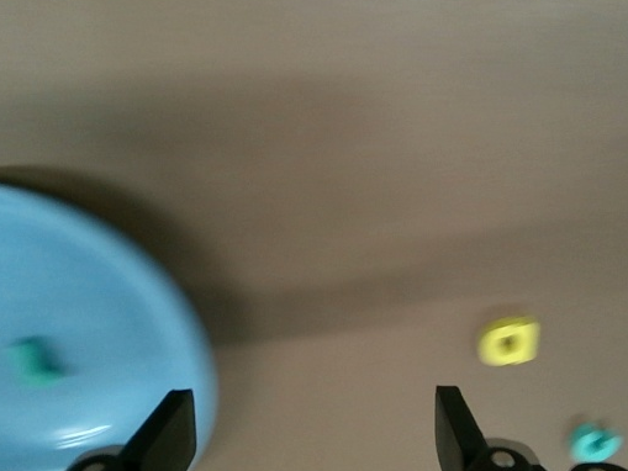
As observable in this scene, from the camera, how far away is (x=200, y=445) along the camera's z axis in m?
0.25

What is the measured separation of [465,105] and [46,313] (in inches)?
8.80

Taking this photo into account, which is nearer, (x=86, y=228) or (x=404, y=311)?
(x=86, y=228)

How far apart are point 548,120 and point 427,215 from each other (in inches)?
2.72

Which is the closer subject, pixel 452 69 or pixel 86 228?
pixel 452 69

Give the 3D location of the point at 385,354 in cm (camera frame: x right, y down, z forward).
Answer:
(3.9, 6.4, 25.6)

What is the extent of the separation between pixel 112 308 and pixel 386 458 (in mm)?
177

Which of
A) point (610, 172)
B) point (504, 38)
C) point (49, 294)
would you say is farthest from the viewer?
point (49, 294)

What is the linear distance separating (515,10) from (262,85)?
11.1 centimetres

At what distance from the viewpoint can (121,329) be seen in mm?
246

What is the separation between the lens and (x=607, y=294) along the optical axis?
0.789 feet

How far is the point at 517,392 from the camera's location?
0.870 feet

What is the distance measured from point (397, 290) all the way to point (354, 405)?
0.247 feet

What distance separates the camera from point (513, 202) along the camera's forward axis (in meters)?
0.22

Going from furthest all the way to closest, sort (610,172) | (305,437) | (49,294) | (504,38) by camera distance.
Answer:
(305,437), (49,294), (610,172), (504,38)

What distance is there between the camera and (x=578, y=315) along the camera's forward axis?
24.6cm

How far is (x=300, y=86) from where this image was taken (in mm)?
204

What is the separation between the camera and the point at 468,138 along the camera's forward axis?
211mm

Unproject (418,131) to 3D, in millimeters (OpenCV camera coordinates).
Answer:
(47, -47, 210)

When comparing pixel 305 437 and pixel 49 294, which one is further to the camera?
pixel 305 437

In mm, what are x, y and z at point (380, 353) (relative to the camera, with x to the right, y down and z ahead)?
(36, 63, 256)

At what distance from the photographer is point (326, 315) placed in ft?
0.81
